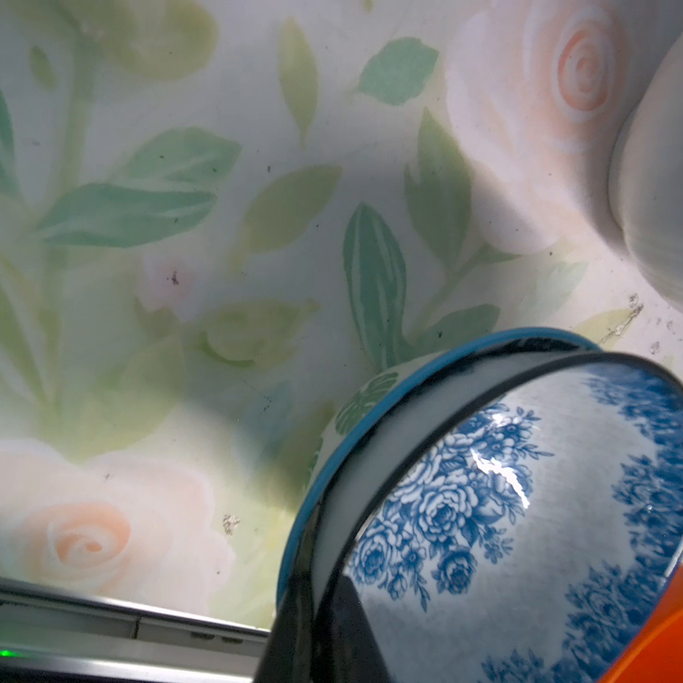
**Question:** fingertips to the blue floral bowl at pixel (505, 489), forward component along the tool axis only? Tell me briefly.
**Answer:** Roughly 4.1 centimeters ahead of the tips.

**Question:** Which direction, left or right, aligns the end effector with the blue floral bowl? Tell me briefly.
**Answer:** Right, no doubt.

